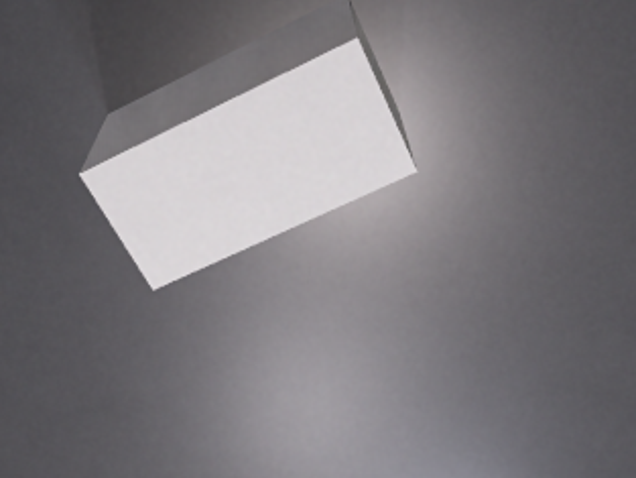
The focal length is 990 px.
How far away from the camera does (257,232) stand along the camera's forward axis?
26.2 centimetres

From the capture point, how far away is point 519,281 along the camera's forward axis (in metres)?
0.324

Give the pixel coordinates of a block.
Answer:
(248,145)

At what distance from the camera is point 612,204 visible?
1.026 feet

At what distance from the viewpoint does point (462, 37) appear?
0.289 m
